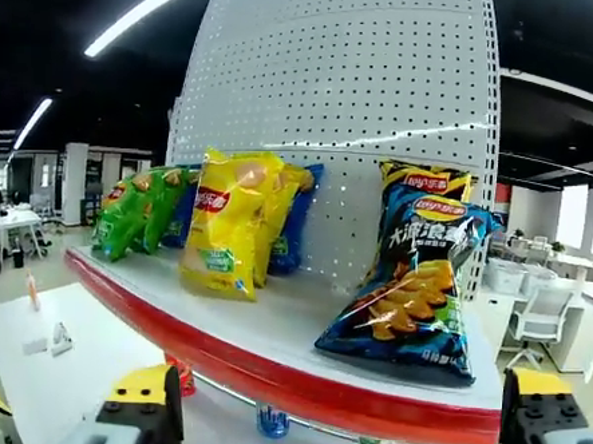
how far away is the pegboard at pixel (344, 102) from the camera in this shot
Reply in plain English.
It's about 0.453m away.
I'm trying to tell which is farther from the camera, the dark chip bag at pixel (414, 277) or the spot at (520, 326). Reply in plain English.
I think the spot at (520, 326).
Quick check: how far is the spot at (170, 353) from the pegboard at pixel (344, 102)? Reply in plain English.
The distance is about 0.449m.
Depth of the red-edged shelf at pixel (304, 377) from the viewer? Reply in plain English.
About 0.184m.
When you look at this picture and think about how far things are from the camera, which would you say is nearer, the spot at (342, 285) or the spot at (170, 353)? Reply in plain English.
Pretty sure it's the spot at (170, 353).
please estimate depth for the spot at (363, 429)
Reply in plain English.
Looks like 0.157m.
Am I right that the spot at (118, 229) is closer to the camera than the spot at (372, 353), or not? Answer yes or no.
no
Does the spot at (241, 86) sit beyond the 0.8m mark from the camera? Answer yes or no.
no
